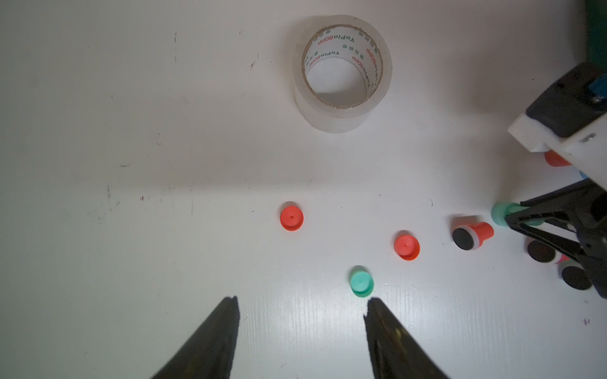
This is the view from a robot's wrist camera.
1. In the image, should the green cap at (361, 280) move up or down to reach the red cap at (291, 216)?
up
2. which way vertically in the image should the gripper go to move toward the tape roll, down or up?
up
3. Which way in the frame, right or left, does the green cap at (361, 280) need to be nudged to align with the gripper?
left
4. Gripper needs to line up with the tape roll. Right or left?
right
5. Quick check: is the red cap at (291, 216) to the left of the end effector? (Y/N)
Y
